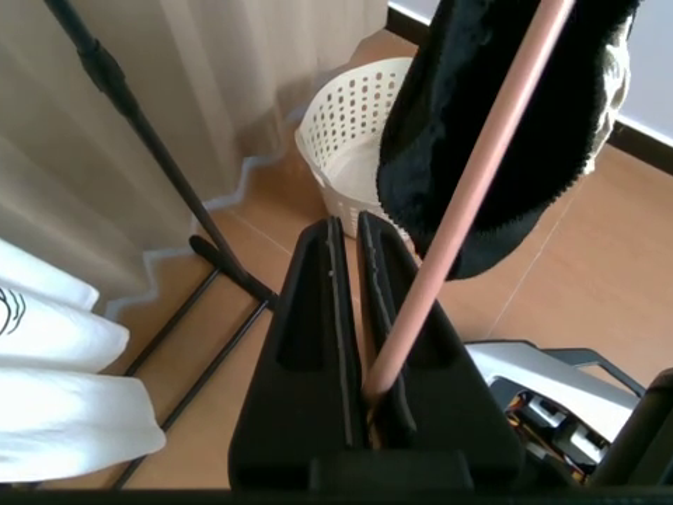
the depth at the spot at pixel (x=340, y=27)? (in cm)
133.4 centimeters.
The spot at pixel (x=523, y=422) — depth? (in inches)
34.2 inches.
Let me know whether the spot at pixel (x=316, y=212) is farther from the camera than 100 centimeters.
Yes.
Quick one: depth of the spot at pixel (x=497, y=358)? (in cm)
83.7 centimeters.
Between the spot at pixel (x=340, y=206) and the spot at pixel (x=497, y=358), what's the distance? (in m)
0.471 meters.
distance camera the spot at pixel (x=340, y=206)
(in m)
1.074 meters.
